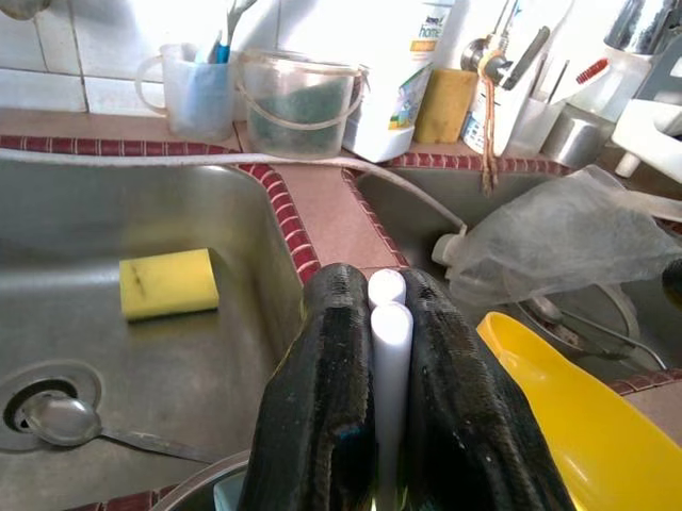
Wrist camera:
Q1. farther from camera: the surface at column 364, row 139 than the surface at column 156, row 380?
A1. Yes

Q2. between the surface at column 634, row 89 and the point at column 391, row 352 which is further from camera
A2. The surface at column 634, row 89

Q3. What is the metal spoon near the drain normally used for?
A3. It is normally used for eating, stirring or serving food.

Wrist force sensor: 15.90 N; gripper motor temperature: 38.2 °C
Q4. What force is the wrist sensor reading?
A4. 15.90 N

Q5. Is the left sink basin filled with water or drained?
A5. Drained

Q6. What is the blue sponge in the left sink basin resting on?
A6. The sponge in the left basin is yellow, not blue, and it rests on the metal bottom of the sink.

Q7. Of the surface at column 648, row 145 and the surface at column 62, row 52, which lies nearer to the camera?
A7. The surface at column 62, row 52

